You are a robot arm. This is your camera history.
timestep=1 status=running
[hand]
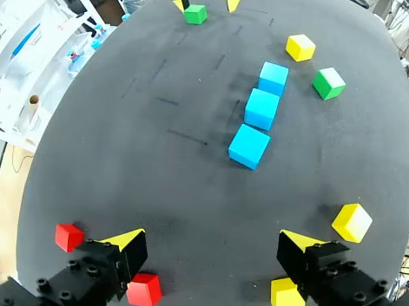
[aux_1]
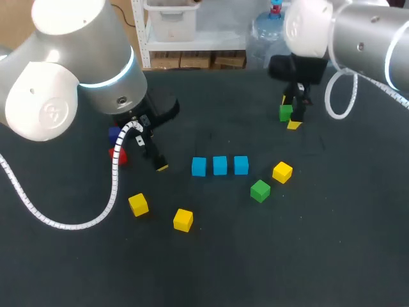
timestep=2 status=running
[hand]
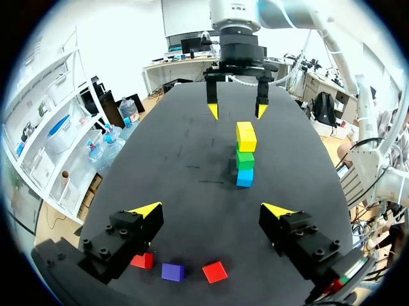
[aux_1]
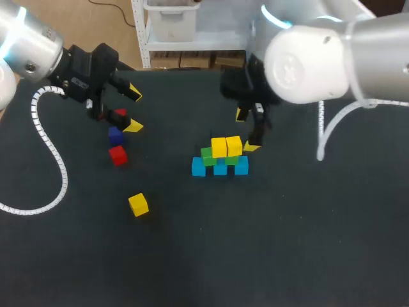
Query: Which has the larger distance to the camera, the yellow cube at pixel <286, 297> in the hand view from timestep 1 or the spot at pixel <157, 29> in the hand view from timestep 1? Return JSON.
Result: {"answer": "spot at pixel <157, 29> in the hand view from timestep 1"}
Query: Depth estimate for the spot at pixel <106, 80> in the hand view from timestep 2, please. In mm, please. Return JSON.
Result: {"answer_mm": 1461}
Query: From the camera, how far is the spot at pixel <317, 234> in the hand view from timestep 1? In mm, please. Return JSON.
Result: {"answer_mm": 154}
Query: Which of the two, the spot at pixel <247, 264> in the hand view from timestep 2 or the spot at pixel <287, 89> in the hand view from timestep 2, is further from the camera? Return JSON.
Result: {"answer": "spot at pixel <287, 89> in the hand view from timestep 2"}
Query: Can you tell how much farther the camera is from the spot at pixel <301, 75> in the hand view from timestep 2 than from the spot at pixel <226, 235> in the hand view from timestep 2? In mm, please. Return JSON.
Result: {"answer_mm": 1409}
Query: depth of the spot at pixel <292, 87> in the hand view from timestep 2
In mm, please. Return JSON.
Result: {"answer_mm": 2028}
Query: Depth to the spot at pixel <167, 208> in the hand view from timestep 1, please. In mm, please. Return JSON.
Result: {"answer_mm": 188}
